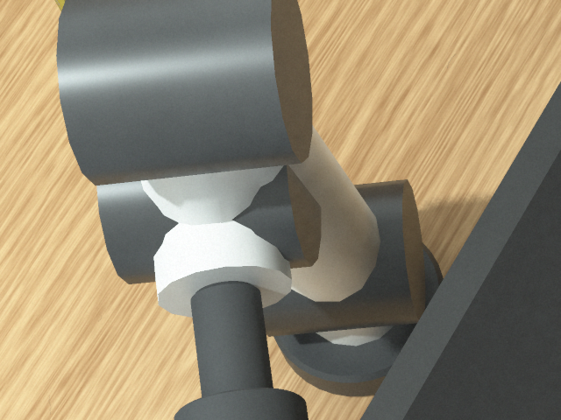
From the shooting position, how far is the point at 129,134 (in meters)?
1.081

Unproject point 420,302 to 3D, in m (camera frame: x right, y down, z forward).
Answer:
(0.105, 0.070, 1.532)

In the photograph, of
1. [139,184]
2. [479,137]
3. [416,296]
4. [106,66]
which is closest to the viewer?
[106,66]

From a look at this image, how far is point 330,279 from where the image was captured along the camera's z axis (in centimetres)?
143.4

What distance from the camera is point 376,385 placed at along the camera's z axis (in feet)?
5.168

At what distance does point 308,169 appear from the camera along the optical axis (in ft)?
4.086

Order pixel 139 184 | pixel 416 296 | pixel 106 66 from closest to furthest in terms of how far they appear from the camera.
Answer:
pixel 106 66 < pixel 139 184 < pixel 416 296

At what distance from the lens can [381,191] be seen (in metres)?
1.507

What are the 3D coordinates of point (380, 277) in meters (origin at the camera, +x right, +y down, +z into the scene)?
(0.073, 0.049, 1.482)

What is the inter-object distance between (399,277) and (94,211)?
0.354 m

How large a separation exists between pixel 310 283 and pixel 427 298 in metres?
0.176

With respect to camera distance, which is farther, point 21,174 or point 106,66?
point 21,174

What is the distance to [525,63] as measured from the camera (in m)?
1.707

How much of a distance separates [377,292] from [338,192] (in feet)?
0.576

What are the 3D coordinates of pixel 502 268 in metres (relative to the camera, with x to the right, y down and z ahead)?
(0.119, 0.031, 1.088)

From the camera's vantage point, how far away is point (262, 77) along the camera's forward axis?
1.058 m

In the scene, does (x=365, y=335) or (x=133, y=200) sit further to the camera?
(x=365, y=335)

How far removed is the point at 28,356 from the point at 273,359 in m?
0.209

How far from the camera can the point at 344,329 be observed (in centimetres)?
153.4

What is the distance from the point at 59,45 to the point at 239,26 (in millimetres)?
99

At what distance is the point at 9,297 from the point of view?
5.607ft

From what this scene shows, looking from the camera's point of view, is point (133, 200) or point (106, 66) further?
point (133, 200)

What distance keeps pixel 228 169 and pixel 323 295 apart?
380mm
